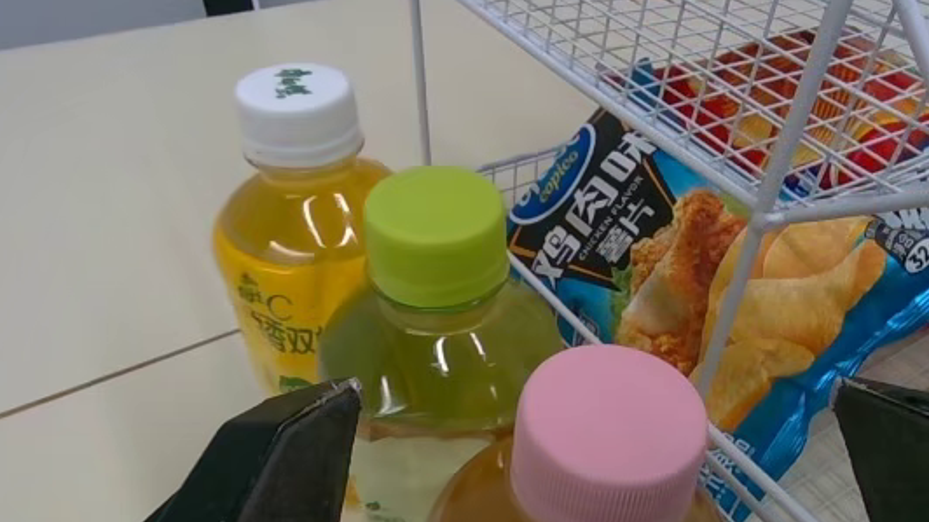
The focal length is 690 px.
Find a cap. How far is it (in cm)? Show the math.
Pixel: (606, 437)
Opposite edges: (516, 427), (698, 469)
Size in pixels = √((698 − 516)² + (469 − 427)²) = 187 px
Physical size ≈ 2.7 cm
Depth = focal length × physical size ÷ size in pixels = 690 × 2.7 ÷ 187 = 10.0 cm
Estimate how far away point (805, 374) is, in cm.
22.7
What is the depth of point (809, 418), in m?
0.232
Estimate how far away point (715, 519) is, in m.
0.129
